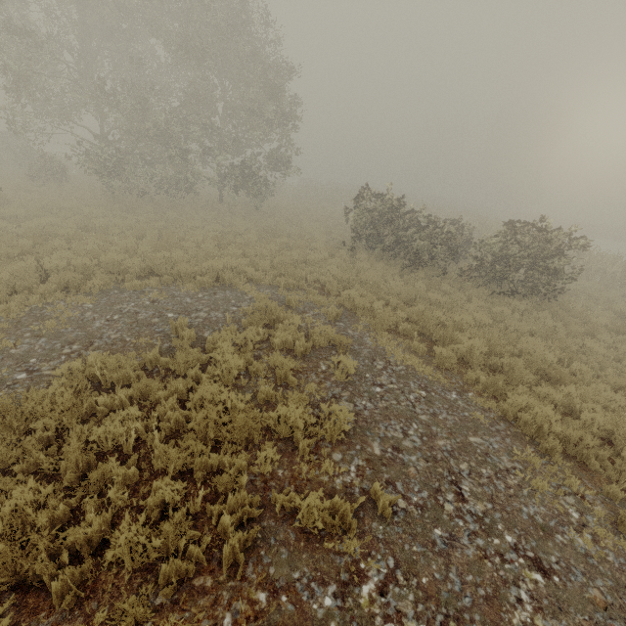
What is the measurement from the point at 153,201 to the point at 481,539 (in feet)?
77.0

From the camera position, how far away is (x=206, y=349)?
714 cm

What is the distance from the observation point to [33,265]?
29.6 feet

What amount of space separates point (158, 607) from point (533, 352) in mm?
9501

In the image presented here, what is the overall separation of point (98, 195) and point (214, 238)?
11797 millimetres

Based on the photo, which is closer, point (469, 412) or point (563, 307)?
point (469, 412)

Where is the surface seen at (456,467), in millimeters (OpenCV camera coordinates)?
(2489, 2676, 5438)

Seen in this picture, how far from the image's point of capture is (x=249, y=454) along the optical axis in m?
5.08

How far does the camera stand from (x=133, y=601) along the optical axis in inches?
121

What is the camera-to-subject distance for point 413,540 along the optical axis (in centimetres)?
424

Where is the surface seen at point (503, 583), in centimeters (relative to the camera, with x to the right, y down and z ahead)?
(239, 340, 393)

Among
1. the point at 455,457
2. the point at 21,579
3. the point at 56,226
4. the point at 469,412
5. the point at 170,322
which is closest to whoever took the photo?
the point at 21,579

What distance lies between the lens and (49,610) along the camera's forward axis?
3145mm

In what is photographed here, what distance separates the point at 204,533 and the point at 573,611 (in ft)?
15.0

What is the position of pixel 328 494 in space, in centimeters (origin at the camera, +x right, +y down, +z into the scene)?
(23, 270, 466)

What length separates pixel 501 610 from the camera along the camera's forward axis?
12.1 ft

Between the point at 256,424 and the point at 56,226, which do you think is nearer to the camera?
the point at 256,424

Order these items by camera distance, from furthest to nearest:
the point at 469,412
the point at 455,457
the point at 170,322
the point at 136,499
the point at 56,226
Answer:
1. the point at 56,226
2. the point at 170,322
3. the point at 469,412
4. the point at 455,457
5. the point at 136,499

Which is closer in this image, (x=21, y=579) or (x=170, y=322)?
(x=21, y=579)

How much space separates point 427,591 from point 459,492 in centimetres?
165

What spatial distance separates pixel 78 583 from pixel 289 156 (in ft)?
70.2

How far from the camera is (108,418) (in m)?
5.23
